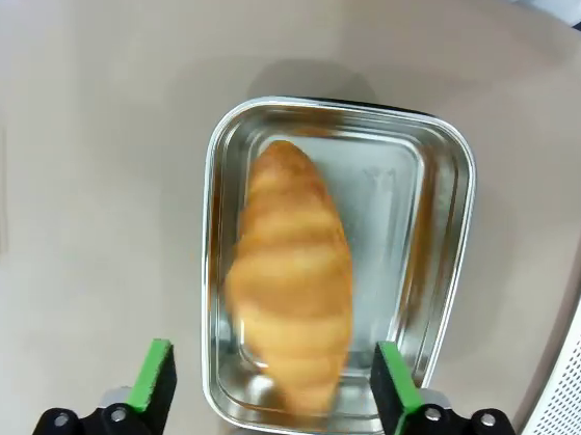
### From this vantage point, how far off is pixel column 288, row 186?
167 millimetres.

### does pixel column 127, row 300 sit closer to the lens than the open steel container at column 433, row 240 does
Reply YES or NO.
NO.

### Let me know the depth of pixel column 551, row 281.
226 millimetres.

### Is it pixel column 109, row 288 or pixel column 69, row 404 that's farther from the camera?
Pixel column 69, row 404.

